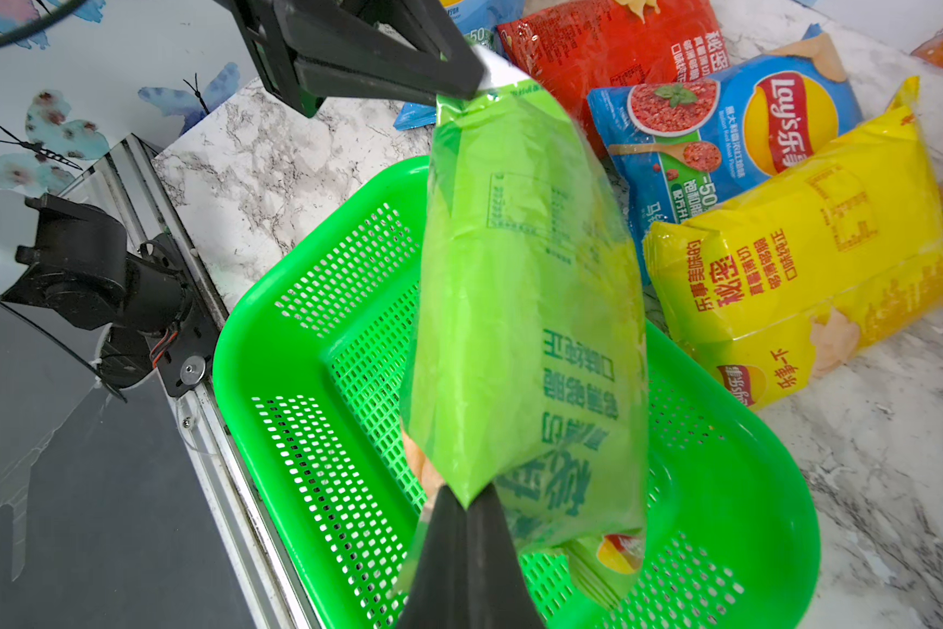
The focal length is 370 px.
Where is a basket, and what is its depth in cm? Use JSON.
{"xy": [236, 344], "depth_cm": 28.8}
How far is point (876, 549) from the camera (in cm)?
25.8
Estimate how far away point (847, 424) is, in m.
0.283
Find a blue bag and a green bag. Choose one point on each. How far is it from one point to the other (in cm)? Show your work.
Blue bag: at (734, 130), depth ≈ 28.9 cm
Green bag: at (525, 293), depth ≈ 9.5 cm
Difference across the image ≈ 23.7 cm
Depth difference = 28.9 - 9.5 = 19.4 cm
Total distance = √(difference across the image² + depth difference²) = √(23.7² + 19.4²) = 30.6 cm
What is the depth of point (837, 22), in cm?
40.4
